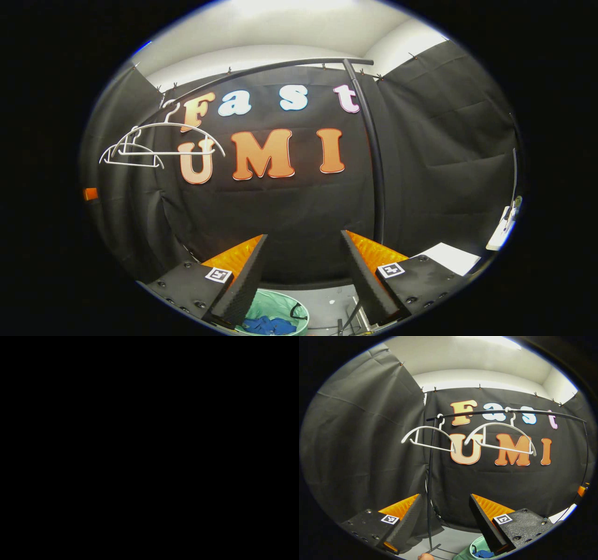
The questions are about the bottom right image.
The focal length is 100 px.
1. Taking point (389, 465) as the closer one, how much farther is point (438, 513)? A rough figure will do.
15 inches.
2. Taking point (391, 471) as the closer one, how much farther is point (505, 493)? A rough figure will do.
5 inches.
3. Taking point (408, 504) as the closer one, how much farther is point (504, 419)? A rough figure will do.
27 inches.
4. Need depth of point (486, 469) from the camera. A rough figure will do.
32 inches.
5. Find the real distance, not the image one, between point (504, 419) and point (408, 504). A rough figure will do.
39 inches.
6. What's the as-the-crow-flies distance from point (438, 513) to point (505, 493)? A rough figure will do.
31 inches.
